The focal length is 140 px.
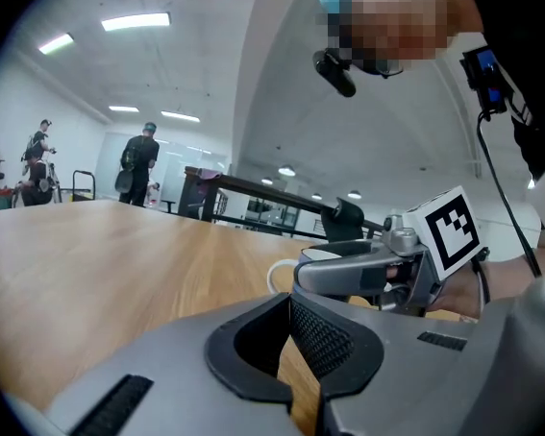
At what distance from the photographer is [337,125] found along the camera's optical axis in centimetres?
289.8

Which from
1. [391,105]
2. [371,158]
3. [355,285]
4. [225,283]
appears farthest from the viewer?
[371,158]

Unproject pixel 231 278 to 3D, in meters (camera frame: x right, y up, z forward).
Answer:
(-0.077, -0.112, 0.251)

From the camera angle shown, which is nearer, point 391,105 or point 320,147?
point 391,105

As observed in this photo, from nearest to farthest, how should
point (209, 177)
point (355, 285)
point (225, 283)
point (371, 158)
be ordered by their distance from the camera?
1. point (355, 285)
2. point (225, 283)
3. point (209, 177)
4. point (371, 158)

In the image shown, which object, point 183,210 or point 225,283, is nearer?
point 225,283

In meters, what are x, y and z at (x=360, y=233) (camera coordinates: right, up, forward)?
(0.668, -0.119, 0.979)

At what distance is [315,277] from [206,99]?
502.7 cm

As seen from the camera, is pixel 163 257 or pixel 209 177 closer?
pixel 163 257

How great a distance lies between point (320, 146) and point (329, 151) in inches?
12.98

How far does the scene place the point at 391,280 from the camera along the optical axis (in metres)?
0.097

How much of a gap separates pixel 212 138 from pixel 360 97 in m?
4.457

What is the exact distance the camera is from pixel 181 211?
2.574ft

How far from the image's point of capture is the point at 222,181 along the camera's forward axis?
2.669 ft

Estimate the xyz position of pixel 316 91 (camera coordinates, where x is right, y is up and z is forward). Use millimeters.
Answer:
(798, 2455, 2211)

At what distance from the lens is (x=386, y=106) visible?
6.049 feet

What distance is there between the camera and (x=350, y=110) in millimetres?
2359

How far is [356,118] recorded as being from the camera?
2494 millimetres

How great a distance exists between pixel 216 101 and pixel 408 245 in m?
4.941

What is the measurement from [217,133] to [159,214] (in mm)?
4863

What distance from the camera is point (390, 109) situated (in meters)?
1.874

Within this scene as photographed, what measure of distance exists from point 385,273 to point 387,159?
4.773m

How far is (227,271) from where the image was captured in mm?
275
